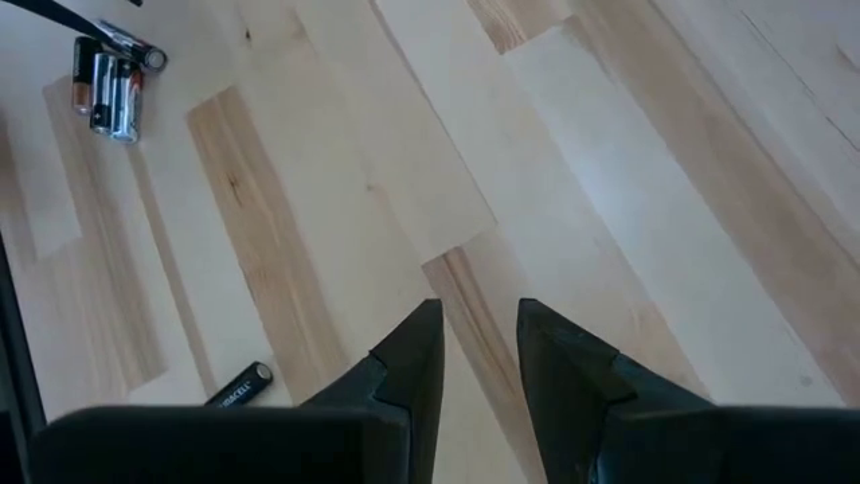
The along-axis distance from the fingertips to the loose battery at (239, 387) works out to 7.9 centimeters.
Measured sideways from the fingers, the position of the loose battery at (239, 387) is 10.6 centimeters to the left.
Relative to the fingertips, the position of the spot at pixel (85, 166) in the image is higher.
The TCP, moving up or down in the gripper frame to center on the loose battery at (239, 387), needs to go 8.3 centimeters down.
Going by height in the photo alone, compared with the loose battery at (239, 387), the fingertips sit higher.
